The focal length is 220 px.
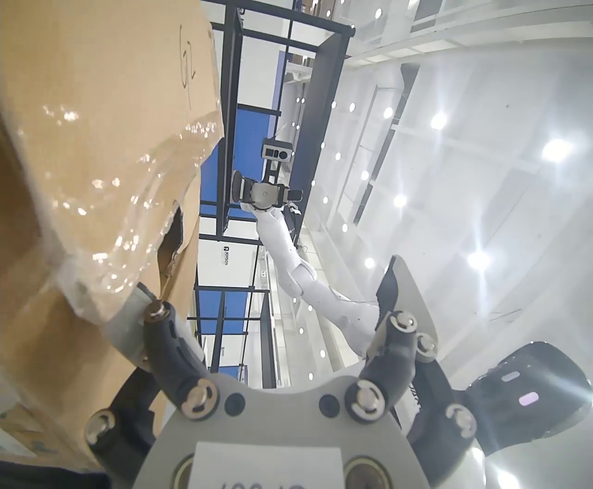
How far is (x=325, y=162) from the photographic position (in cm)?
635.2

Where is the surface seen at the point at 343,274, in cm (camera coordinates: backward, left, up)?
(-614.4, -166.6, -70.9)

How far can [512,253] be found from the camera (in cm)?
336.5

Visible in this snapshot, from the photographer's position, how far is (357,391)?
0.057 m

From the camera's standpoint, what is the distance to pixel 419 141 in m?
4.303

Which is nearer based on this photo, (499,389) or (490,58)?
(499,389)

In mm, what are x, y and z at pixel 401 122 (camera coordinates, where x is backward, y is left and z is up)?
(-4521, -2487, 2639)

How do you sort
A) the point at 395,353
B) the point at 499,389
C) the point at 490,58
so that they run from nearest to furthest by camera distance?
the point at 395,353, the point at 499,389, the point at 490,58

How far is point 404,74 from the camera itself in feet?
14.322

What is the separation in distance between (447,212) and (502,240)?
3.185 feet

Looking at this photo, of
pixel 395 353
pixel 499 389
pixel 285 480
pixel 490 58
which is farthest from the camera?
pixel 490 58

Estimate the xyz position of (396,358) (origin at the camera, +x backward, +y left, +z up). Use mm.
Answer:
(-68, -35, -34)

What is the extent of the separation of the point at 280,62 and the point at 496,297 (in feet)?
15.845

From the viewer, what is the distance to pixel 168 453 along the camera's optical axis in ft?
0.157

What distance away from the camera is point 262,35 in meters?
0.845

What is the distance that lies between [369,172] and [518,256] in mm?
3281

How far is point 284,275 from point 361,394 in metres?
0.660

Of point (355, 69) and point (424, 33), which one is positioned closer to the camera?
point (424, 33)

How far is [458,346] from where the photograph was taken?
409.7 centimetres

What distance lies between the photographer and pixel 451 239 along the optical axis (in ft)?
13.411

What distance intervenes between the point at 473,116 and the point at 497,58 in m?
0.940

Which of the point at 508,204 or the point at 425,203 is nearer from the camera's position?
the point at 508,204

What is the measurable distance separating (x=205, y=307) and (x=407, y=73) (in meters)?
5.900
